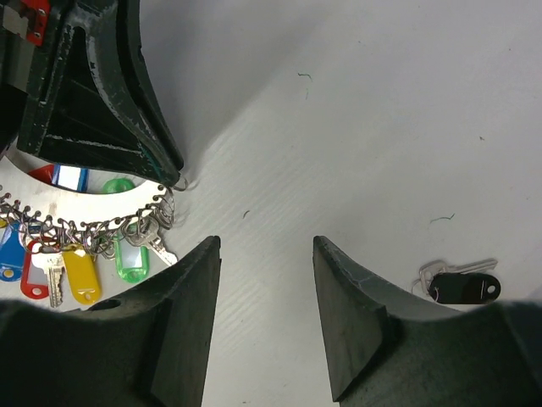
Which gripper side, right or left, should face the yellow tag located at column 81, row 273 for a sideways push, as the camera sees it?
left
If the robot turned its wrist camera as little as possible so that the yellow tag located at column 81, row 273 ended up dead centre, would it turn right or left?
left
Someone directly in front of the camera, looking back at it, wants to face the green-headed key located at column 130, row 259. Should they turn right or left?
right
